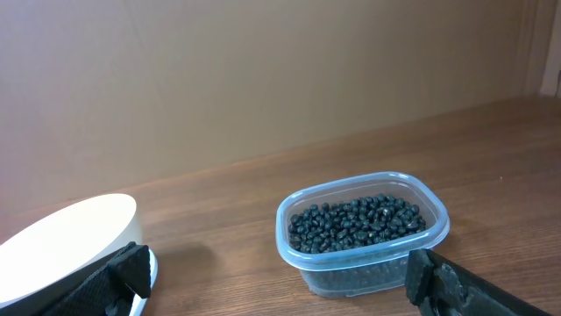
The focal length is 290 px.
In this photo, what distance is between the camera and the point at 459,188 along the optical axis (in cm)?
38.8

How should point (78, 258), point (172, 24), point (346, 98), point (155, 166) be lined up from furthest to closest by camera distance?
point (155, 166) → point (346, 98) → point (172, 24) → point (78, 258)

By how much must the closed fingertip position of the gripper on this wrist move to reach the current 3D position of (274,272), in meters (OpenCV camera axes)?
(-0.003, 0.101, 0.240)

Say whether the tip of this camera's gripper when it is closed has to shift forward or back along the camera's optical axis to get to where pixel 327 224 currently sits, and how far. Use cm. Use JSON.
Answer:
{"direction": "forward", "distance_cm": 21.4}

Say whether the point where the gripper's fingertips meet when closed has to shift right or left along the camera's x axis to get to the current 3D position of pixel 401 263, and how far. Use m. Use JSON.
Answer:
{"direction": "right", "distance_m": 0.109}

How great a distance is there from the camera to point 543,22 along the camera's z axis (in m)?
0.533

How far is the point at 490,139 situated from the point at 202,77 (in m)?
0.532

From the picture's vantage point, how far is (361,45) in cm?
54.1

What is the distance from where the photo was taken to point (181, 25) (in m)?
0.517

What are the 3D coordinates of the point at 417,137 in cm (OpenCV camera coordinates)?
(26.9, -3.9, 54.4)

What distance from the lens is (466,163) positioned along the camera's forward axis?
0.434 meters

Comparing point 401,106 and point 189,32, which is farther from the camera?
point 401,106

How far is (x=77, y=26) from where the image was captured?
51.3 centimetres

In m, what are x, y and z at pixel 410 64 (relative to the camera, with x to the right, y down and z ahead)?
(0.264, -0.184, 0.561)

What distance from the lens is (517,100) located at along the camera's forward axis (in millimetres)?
583

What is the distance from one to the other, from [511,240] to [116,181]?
2.378 ft

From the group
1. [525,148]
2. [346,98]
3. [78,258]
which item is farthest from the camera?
[346,98]

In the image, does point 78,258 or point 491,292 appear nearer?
point 491,292

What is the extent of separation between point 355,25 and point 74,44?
52.6 centimetres

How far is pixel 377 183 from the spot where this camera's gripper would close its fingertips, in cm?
26.4

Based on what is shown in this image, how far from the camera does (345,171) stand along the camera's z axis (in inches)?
19.63

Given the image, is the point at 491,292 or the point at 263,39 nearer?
the point at 491,292

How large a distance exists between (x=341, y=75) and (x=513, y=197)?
345 mm

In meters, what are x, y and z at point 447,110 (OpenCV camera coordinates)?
(0.365, -0.102, 0.607)

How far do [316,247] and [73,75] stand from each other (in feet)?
1.882

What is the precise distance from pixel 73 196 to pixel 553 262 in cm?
85.7

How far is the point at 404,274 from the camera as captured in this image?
261 mm
